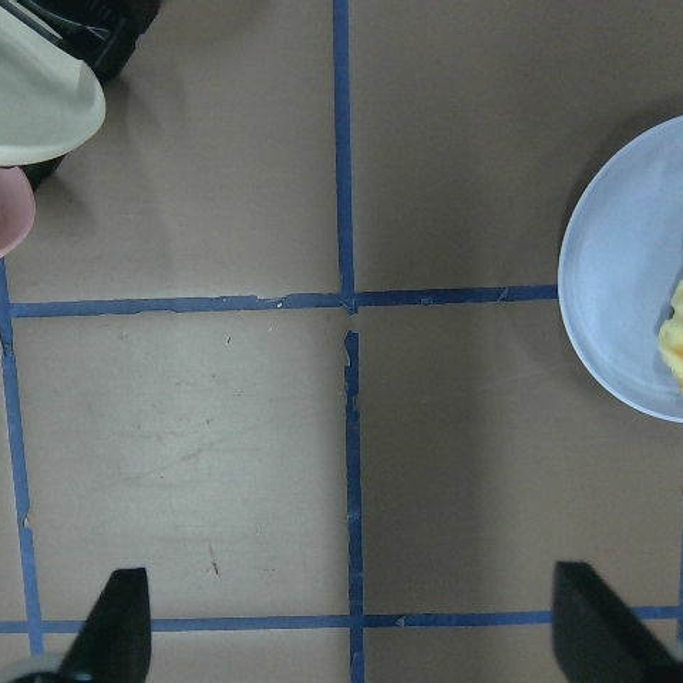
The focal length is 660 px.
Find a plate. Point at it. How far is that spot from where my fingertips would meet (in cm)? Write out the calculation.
Where the fingertips would meet: pixel (345, 580), depth ≈ 16.0 cm
Plate: pixel (636, 216), depth ≈ 43.9 cm
Forward = object depth − fingertip depth = 43.9 − 16.0 = 27.9 cm
Right of the fingertips ≈ 21.6 cm
Down from the fingertips ≈ -14.2 cm
Total distance = √(forward² + right² + down²) = √(27.9² + 21.6² + (-14.2)²) = 38.0 cm
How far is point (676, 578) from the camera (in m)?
0.48
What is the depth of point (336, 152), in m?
0.44
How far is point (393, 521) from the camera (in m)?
0.48
